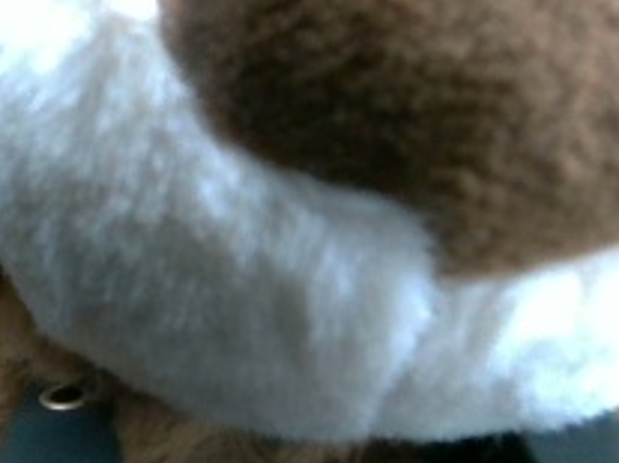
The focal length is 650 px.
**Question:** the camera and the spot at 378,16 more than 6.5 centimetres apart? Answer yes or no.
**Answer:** no

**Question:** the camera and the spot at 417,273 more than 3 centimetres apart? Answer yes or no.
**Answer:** yes

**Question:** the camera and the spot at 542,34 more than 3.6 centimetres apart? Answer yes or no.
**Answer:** yes

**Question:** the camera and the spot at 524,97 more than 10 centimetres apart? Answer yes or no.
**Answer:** no

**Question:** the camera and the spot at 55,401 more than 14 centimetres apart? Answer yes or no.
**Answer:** no

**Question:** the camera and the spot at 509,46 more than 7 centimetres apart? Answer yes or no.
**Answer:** no

